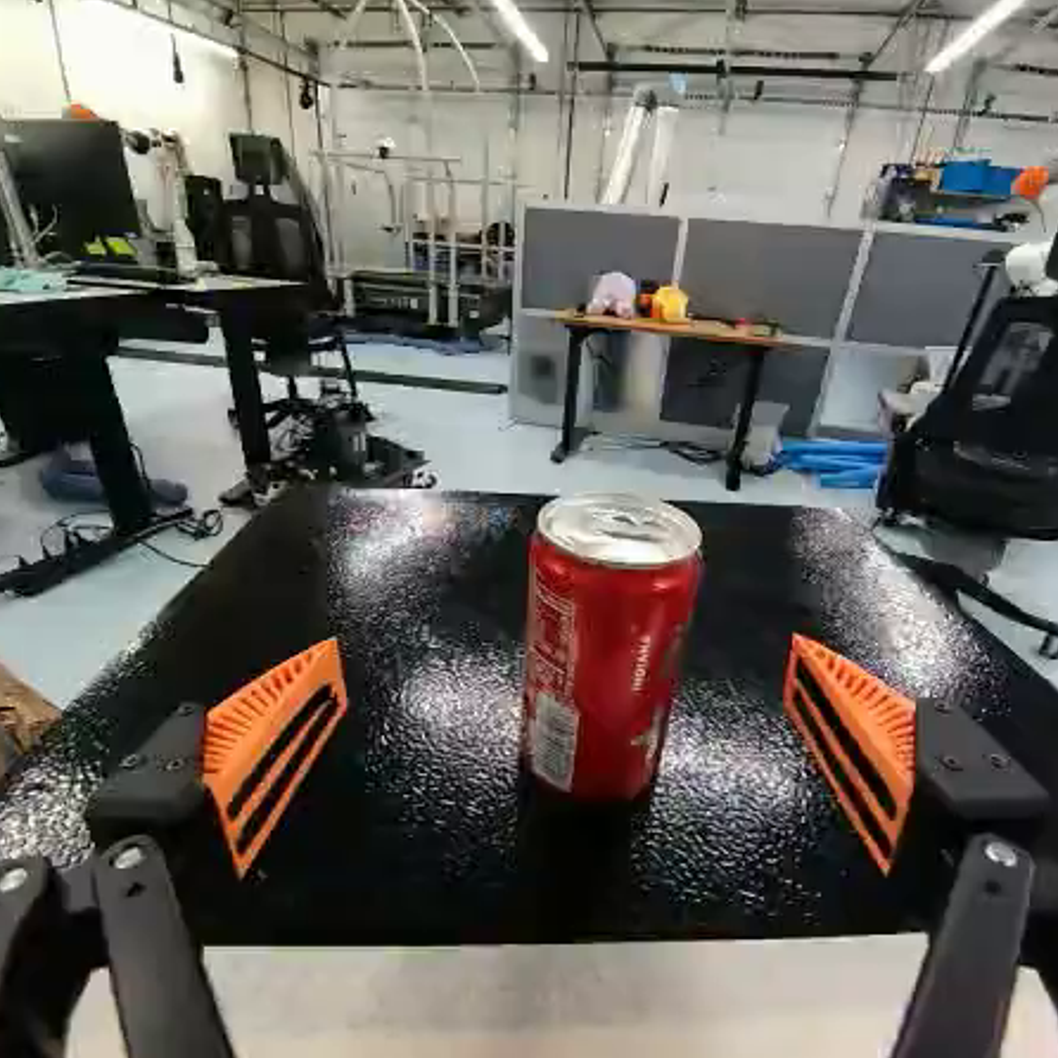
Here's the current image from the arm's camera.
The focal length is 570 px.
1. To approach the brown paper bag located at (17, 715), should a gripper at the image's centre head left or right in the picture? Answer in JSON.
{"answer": "left"}
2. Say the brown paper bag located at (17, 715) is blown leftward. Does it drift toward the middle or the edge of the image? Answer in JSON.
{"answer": "the edge"}
